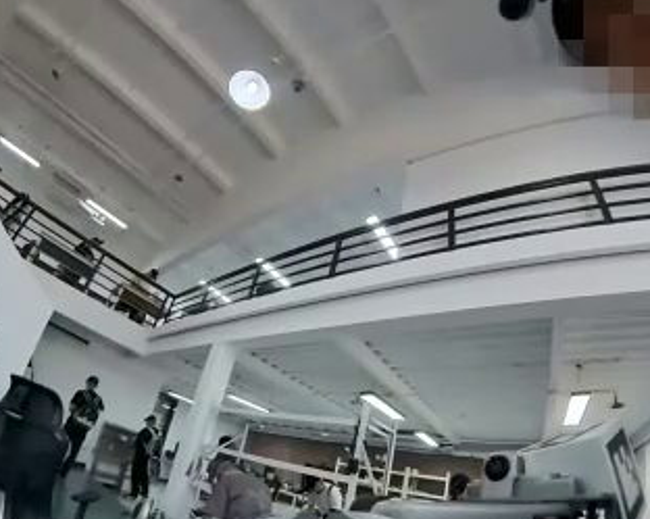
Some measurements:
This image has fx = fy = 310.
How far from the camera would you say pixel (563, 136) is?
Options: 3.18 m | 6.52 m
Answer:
3.18 m
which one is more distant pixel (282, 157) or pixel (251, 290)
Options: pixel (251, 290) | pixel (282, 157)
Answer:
pixel (282, 157)
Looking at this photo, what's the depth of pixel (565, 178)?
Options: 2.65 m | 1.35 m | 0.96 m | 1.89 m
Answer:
2.65 m
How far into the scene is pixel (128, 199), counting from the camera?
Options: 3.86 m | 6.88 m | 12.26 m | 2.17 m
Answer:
6.88 m
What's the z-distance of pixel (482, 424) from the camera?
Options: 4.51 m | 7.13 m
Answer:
4.51 m
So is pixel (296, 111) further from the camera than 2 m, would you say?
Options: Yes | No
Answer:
Yes
